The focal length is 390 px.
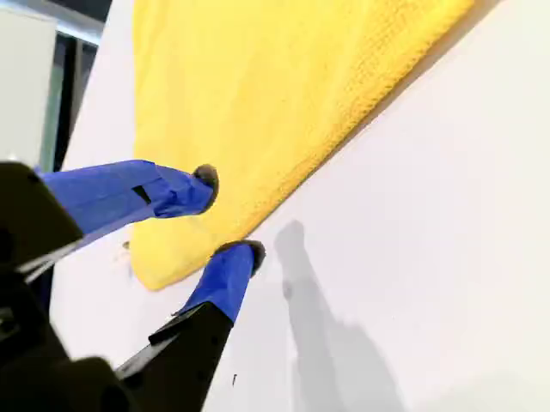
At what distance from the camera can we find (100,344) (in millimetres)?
339

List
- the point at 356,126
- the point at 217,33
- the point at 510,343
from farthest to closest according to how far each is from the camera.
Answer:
1. the point at 217,33
2. the point at 356,126
3. the point at 510,343

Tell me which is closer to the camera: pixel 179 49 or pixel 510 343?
pixel 510 343

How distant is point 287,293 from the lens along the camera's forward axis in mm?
155

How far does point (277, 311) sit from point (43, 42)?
1.35 meters

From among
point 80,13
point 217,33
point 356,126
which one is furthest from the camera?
point 80,13

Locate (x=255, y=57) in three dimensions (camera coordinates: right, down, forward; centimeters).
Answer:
(-1.1, -7.2, 19.1)

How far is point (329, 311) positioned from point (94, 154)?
0.45 m

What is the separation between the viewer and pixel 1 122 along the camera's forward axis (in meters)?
1.09

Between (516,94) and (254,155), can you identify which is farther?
(254,155)

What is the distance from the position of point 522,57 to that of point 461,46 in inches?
0.72

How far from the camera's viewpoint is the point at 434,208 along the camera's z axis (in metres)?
0.11

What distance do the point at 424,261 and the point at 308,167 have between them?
6.0 cm

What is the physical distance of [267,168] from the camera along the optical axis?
0.17 metres

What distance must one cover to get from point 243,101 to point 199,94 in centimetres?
5.7

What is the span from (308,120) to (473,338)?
0.314 feet

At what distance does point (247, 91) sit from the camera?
0.19m

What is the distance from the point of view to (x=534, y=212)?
9.2 cm

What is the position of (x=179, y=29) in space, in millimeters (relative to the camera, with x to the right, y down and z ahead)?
(-71, -126, 280)

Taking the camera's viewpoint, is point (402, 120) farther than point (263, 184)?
No

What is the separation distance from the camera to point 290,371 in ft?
0.49

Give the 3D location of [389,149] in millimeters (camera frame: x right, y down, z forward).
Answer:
(36, -18, 126)

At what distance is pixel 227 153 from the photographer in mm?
203
